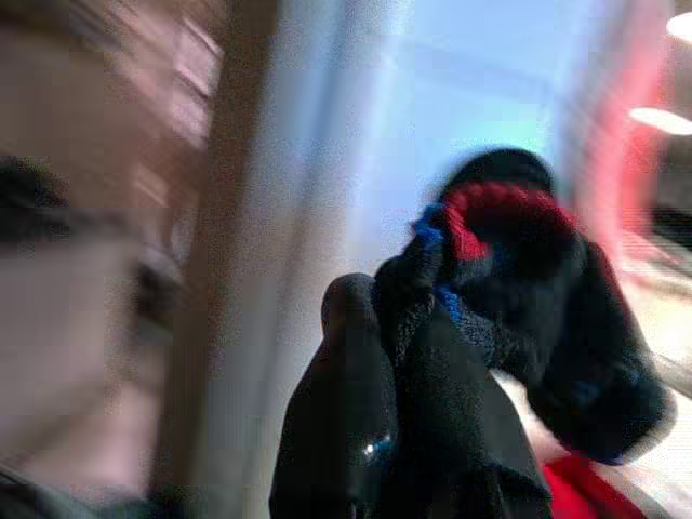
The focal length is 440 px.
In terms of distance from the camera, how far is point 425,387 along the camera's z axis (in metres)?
0.061

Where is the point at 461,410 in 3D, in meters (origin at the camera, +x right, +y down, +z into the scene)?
(0.015, 0.020, 0.058)

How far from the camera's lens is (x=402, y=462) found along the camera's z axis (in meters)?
0.058

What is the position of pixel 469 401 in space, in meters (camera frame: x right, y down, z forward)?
(0.016, 0.019, 0.059)

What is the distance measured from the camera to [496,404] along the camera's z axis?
0.061 meters

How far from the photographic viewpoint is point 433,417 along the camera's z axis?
5.8cm

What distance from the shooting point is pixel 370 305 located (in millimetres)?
76

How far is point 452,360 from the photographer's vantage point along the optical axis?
0.064m

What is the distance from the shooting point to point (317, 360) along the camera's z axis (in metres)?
0.068

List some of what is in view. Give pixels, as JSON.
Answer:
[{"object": "dark sock", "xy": [530, 314]}]

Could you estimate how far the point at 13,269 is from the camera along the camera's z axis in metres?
0.842
